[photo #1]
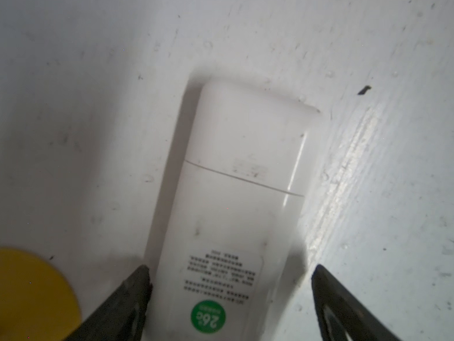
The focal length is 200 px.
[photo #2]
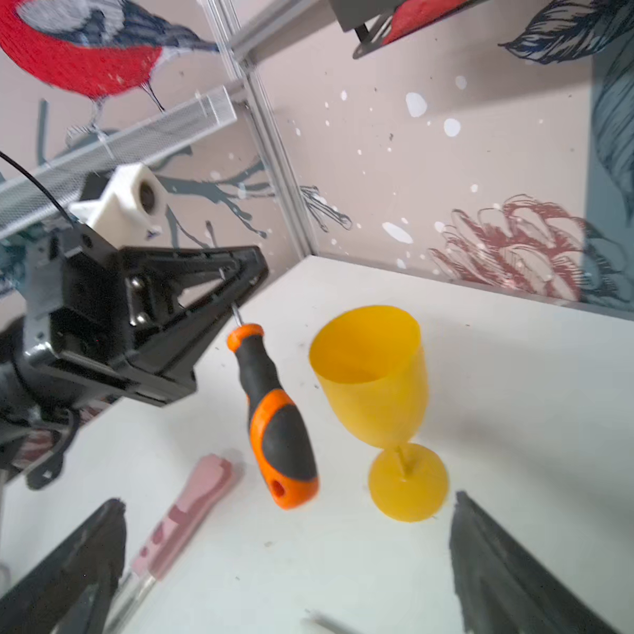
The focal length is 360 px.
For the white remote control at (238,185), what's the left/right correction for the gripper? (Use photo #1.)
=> right by 0.5 cm
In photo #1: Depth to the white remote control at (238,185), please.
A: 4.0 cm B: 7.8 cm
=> B
